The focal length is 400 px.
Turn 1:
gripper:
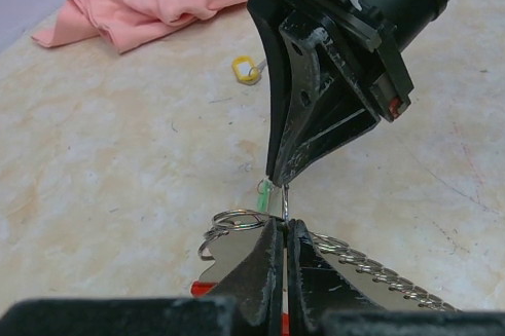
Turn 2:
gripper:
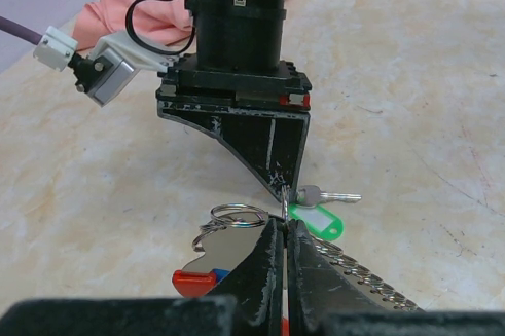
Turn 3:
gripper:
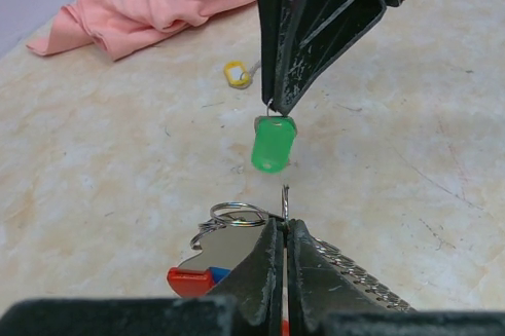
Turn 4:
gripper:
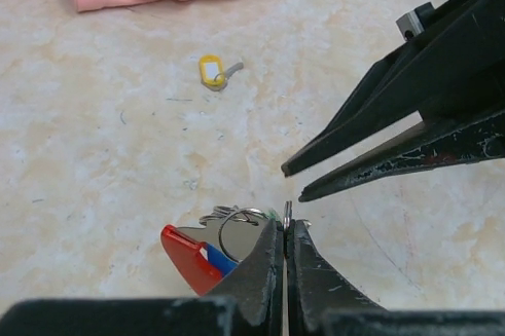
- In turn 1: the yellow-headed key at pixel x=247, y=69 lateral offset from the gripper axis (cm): left 4.5
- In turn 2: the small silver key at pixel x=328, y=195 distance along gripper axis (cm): 11.7
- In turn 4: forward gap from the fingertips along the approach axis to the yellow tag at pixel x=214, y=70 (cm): 27.1
